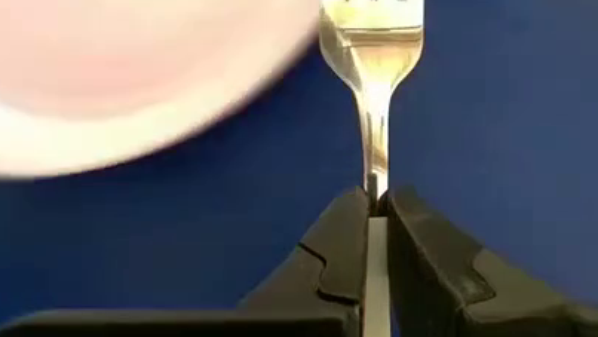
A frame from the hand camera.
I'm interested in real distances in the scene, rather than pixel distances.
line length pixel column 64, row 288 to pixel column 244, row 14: 14.0 centimeters.
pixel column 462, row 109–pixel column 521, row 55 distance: 3.5 centimeters.
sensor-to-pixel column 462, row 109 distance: 19.4 centimeters.
